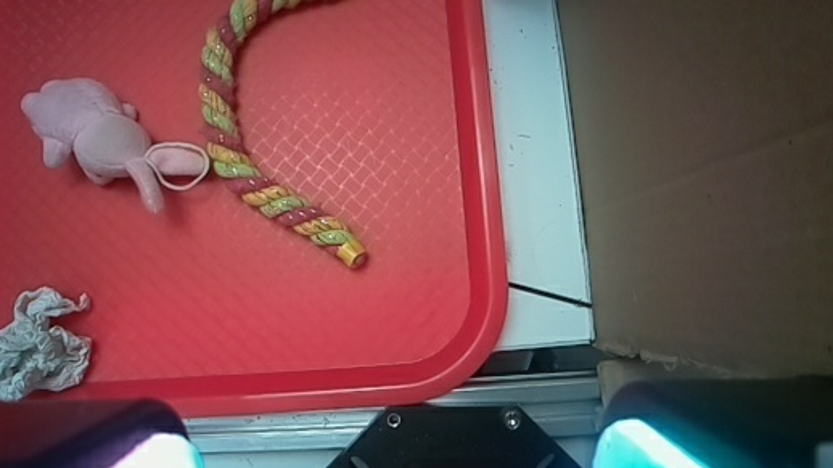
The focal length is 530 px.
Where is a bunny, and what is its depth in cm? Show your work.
Position in the image: (92, 134)
Edges: (85, 174), (131, 105)
Size in pixels = √((131 - 85)² + (174 - 105)²) = 83 px
Real size ≈ 4.6 cm
Depth = focal length × real size / size in pixels = 530 × 4.6 / 83 = 29.4 cm
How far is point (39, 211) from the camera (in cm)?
29.0
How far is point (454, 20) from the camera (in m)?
0.29
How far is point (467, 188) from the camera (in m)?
0.29
